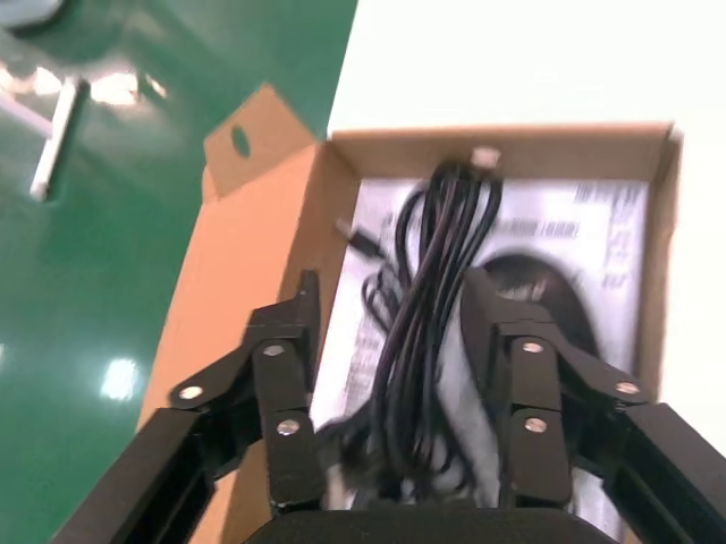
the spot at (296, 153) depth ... 30.2 centimeters.
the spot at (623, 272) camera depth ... 25.1 centimeters.
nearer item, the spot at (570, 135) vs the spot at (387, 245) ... The spot at (570, 135).
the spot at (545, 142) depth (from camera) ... 25.0 centimeters.
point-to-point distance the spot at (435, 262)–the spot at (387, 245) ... 6.3 centimeters.
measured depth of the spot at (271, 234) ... 29.2 centimeters.
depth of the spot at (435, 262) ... 24.9 centimeters.
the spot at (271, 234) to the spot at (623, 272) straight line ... 19.2 centimeters.
